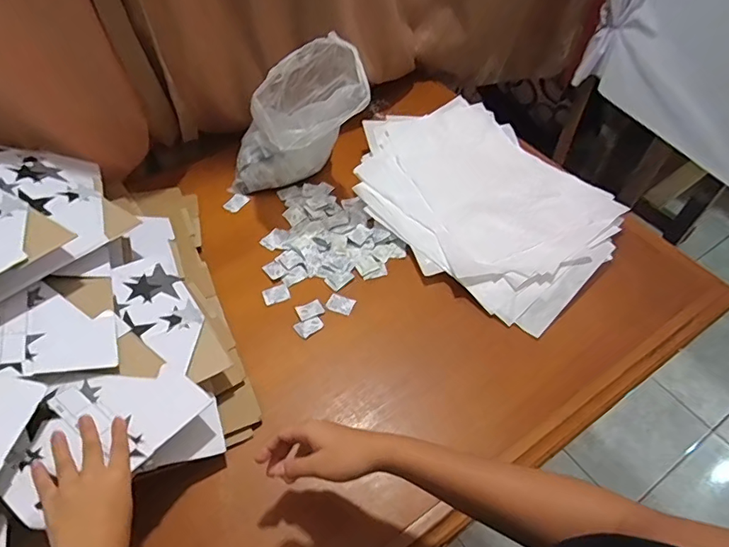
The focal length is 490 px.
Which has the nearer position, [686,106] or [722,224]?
[686,106]

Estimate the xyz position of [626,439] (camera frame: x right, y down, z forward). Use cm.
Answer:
(75.3, 48.4, 141.9)

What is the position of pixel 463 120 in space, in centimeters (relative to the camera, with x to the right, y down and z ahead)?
(18.7, -28.7, 96.1)

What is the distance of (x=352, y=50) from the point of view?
68.6cm

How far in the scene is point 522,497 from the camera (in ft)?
1.304

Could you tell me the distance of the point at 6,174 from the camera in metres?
0.633

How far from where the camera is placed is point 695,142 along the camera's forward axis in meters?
1.071

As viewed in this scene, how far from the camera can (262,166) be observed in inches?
33.49

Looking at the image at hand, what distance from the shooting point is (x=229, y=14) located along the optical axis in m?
0.776

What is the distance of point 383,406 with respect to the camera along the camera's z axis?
649mm

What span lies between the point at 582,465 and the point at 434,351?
941 mm

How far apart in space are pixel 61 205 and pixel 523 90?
5.786ft

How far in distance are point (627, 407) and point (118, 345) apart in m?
1.449

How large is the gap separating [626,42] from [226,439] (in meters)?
1.106

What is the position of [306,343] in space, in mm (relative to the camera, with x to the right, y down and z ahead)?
(-85, 103, 700)

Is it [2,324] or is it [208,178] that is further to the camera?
[208,178]

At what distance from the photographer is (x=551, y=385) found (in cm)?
68.6

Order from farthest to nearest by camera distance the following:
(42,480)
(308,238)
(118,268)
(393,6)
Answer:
(393,6) → (308,238) → (118,268) → (42,480)

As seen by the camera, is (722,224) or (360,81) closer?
(360,81)

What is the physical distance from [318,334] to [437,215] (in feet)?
0.938

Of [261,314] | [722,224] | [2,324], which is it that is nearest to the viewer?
[2,324]

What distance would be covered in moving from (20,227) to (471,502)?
55.5 cm

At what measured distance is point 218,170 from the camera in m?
0.951
